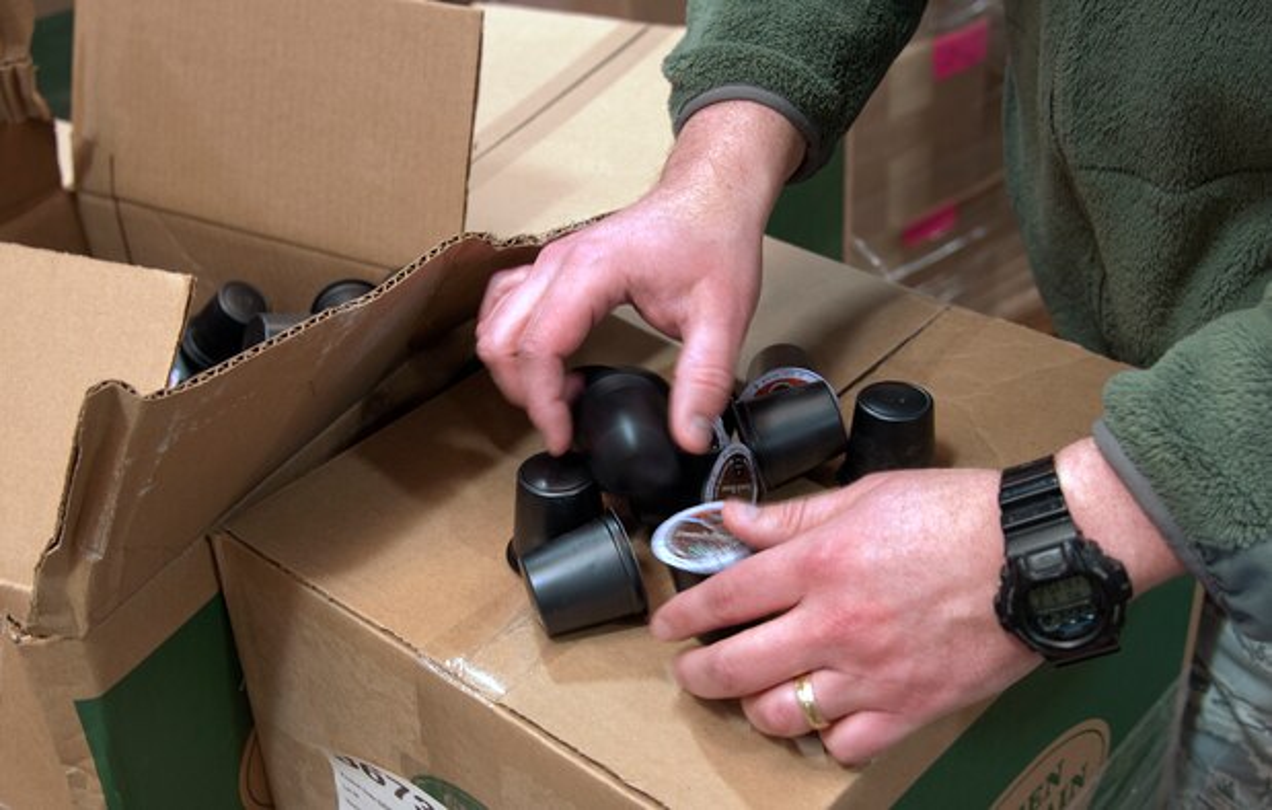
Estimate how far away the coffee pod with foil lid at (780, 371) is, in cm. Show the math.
Edges: (738, 399), (823, 377)
True size ≈ 5.1 cm
Size in pixels = √((823 - 738)² + (399 - 377)²) = 88 px
Focal length ≈ 1320 px
Distance from the camera = focal length × true size / size in pixels = 1320 × 5.1 / 88 = 76.5 cm
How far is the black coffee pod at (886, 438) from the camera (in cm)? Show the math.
Edges: (886, 380), (886, 471)
True size ≈ 4.8 cm
Size in pixels = 471 - 380 = 91 px
Distance from the camera = focal length × true size / size in pixels = 1320 × 4.8 / 91 = 69.6 cm
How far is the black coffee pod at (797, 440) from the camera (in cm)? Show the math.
Edges: (745, 445), (840, 411)
True size ≈ 5.3 cm
Size in pixels = √((840 - 745)² + (445 - 411)²) = 101 px
Distance from the camera = focal length × true size / size in pixels = 1320 × 5.3 / 101 = 69.3 cm
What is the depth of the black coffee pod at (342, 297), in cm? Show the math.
Edges: (309, 310), (376, 285)
True size ≈ 4.5 cm
Size in pixels = √((376 - 309)² + (310 - 285)²) = 72 px
Distance from the camera = focal length × true size / size in pixels = 1320 × 4.5 / 72 = 82.5 cm
